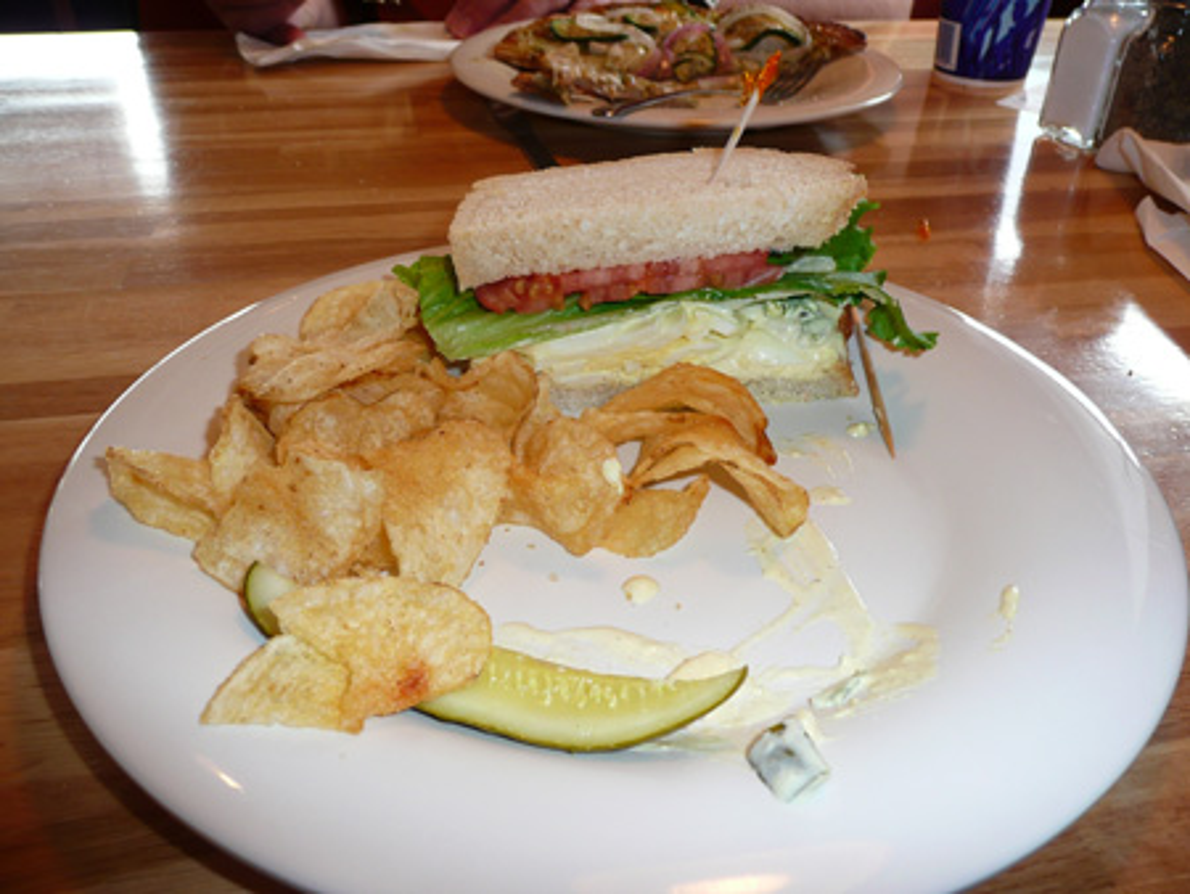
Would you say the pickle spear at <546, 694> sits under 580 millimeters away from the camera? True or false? True.
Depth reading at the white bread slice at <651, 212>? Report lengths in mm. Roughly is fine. Roughly 416 millimeters.
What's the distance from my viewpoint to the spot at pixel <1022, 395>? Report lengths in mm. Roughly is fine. Roughly 392 millimeters.
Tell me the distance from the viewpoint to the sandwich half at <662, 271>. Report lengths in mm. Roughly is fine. Roughly 430 millimeters.
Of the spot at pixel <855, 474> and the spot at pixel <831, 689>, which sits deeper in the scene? The spot at pixel <855, 474>.
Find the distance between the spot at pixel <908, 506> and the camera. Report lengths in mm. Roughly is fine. Roughly 372 millimeters.
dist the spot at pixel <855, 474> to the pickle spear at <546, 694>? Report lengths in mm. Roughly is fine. Roughly 124 millimeters.
